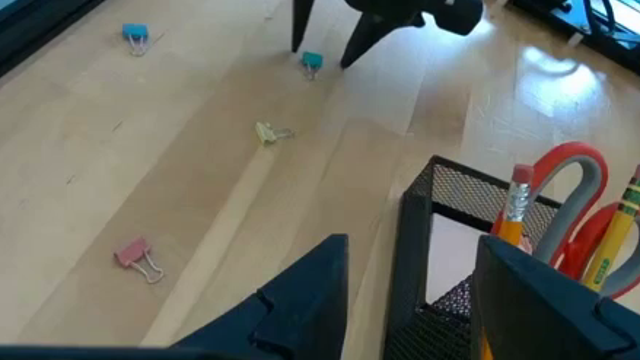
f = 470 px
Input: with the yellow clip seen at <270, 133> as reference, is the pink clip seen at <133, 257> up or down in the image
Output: down
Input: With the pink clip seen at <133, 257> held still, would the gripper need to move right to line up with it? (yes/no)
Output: No
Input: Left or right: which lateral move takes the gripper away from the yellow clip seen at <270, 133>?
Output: right
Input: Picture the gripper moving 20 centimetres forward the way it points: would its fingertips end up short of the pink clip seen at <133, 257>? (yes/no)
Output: No
